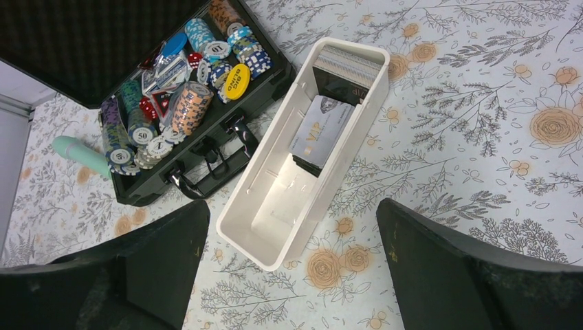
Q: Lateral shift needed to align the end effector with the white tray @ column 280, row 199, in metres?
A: For the white tray @ column 280, row 199: 0.018 metres left.
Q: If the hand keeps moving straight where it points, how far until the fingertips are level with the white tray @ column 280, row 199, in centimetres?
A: Roughly 13.8 centimetres.
